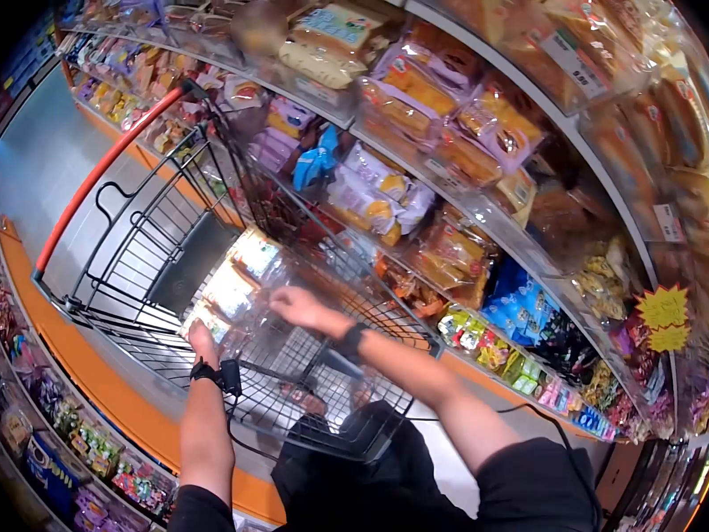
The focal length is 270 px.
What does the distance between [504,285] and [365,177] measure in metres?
0.44

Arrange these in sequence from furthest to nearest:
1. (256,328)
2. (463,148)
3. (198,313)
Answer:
(256,328)
(198,313)
(463,148)

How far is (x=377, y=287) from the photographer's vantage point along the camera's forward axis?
2.836 feet

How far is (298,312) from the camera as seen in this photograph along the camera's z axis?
0.47 m

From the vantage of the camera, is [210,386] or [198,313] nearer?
[210,386]

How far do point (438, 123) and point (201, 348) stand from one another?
0.56 metres

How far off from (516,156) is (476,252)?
312 millimetres

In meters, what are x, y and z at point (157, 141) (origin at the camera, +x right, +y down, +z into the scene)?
(-0.772, -0.492, 0.776)

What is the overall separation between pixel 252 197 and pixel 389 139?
1.709ft

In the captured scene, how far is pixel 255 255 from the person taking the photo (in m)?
0.72

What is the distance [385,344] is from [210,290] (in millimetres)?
538

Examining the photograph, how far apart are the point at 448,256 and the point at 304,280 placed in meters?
0.52

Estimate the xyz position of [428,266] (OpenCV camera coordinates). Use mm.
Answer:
(172, 1, 621)

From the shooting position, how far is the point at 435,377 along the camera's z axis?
0.33 meters

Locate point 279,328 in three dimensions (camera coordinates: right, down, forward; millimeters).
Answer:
(-244, 204, 851)

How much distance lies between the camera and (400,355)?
14.46 inches

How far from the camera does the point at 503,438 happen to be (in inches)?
8.38

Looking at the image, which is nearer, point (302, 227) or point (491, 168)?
point (491, 168)

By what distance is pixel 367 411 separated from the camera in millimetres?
705

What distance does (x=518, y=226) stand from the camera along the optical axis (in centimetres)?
47.3

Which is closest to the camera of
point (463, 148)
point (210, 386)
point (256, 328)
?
point (463, 148)

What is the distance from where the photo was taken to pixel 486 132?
32.3 cm

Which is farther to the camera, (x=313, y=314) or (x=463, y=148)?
(x=313, y=314)
